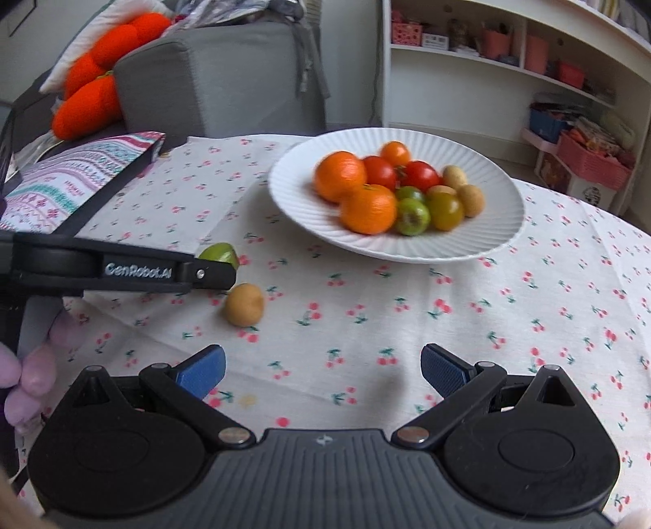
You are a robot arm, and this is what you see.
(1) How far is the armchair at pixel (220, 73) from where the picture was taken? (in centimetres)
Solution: approx. 39.5 centimetres
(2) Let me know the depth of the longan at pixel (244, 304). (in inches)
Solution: approx. 6.9 inches
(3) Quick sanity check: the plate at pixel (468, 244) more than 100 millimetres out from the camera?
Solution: yep
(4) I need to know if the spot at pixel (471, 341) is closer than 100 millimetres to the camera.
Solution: nope
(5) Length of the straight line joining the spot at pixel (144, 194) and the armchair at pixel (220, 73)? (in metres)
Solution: approx. 0.245 metres
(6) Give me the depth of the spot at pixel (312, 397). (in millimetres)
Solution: approx. 153 millimetres
